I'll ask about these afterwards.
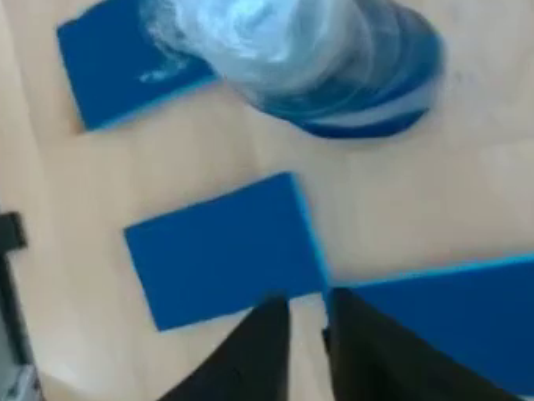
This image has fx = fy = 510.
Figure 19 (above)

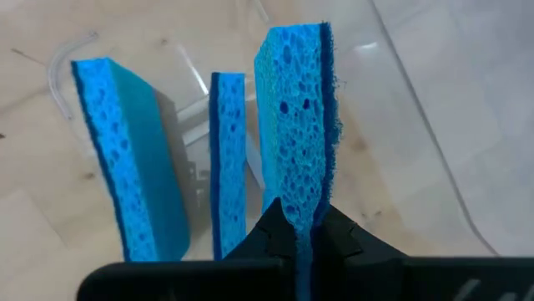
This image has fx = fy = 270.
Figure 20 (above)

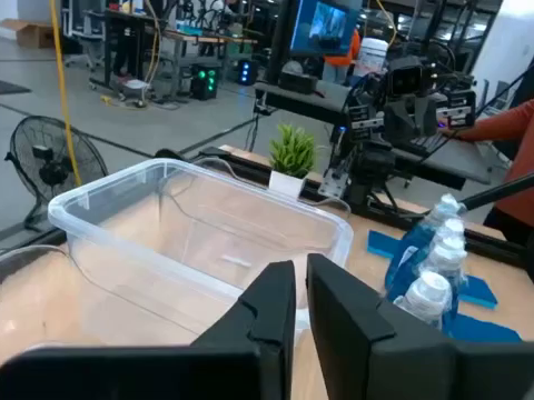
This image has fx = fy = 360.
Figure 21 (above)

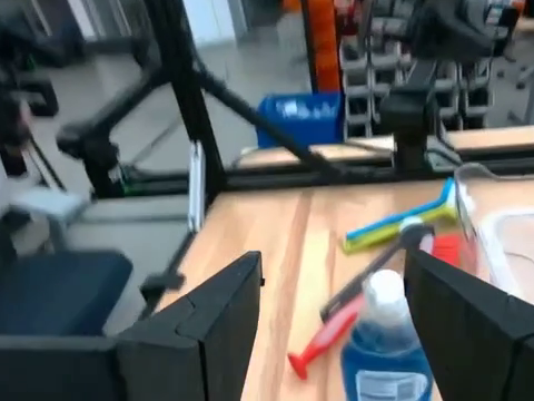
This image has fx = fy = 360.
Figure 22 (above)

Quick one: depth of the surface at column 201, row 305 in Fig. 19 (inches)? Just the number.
10.7

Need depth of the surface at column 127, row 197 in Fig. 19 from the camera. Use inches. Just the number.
11.6

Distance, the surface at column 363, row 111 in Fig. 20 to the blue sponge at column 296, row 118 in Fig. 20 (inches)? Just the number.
5.4

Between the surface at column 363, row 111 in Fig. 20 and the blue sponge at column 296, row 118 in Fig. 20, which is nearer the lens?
blue sponge at column 296, row 118 in Fig. 20

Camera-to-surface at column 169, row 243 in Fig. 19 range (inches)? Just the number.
10.9

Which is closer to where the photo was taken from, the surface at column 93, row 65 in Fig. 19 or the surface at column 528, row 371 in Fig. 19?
surface at column 528, row 371 in Fig. 19

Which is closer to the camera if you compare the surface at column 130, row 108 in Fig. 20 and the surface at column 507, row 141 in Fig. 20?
surface at column 130, row 108 in Fig. 20

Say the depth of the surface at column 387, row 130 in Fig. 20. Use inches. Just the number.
7.6

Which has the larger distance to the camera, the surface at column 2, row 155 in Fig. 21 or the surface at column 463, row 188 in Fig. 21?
surface at column 2, row 155 in Fig. 21

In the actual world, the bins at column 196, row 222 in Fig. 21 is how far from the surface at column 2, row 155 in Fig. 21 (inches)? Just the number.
103.3

